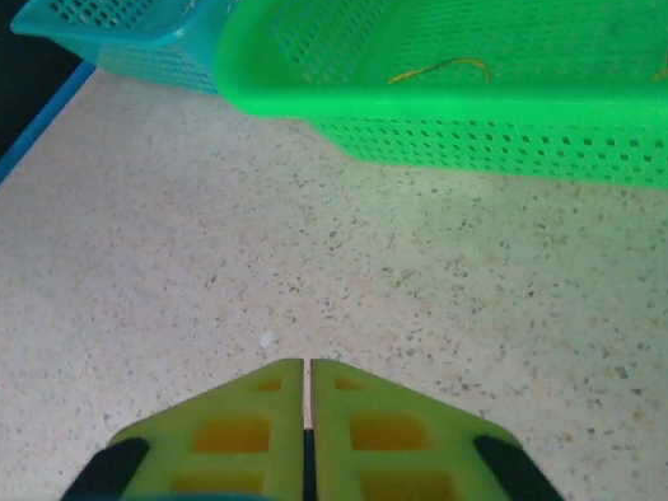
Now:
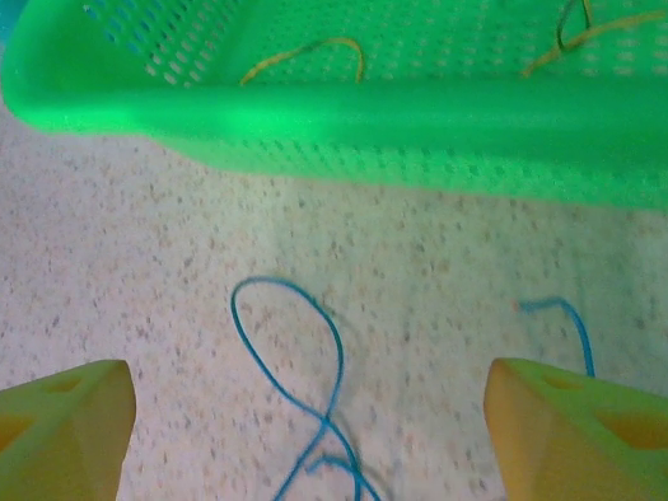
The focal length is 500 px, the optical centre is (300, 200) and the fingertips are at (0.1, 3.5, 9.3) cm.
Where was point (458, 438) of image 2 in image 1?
[577, 369]
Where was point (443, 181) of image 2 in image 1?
[567, 169]
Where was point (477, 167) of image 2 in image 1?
[606, 153]
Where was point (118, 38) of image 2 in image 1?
[288, 51]
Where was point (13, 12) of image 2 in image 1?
[204, 30]
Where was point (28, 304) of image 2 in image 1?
[187, 265]
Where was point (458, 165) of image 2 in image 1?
[588, 153]
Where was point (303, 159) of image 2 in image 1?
[451, 146]
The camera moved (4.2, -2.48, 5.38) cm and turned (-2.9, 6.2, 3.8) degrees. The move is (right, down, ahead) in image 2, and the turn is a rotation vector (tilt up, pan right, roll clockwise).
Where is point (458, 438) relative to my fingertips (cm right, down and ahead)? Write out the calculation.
Match in image 1: (577, 369)
Lens distortion: small
Without the rotation = (577, 369) rotated by (2.9, -6.2, -3.8) degrees = (516, 318)
Shift in y = 318 - 438 = -120 px
Pixels from centre = 318 - 200 = 118 px
Depth = (focal length · move down - pixels from centre · move ahead) / shift = (500 · (-2.48) - 118 · 5.38) / (-120) = (-1240 - 634.84) / (-120) = -1874.84 / (-120) = 15.6 cm
Right of the camera = (x - centre x) · depth / focal length = (458 - 300) · 15.6 / 500 = 4.9 cm
Down from the camera = (y - centre y) · depth / focal length = (438 - 200) · 15.6 / 500 = 7.4 cm
From the fingertips = (right, down, depth) - fingertips = (4.9, 7.4, 15.6) - (0.1, 3.5, 9.3) = (4.8, 3.9, 6.3) cm
Is that point where the fingertips would close? no
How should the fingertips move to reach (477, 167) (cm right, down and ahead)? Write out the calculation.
Match in image 1: (606, 153)
Lens distortion: small
Without the rotation = (606, 153) rotated by (2.9, -6.2, -3.8) degrees = (533, 113)
Shift in x = 533 - 477 = 56 px
Pixels from centre = 533 - 300 = 233 px
Depth = (focal length · move right - pixels from centre · move ahead) / shift = (500 · 4.2 - 233 · 5.38) / 56 = (2100 - 1253.54) / 56 = 846.46 / 56 = 15.1 cm
Right of the camera = (x - centre x) · depth / focal length = (477 - 300) · 15.1 / 500 = 5.3 cm
Down from the camera = (y - centre y) · depth / focal length = (167 - 200) · 15.1 / 500 = -1.0 cm
From the fingertips = (right, down, depth) - fingertips = (5.3, -1.0, 15.1) - (0.1, 3.5, 9.3) = (5.2, -4.5, 5.8) cm
Is that point where the fingertips would close? no
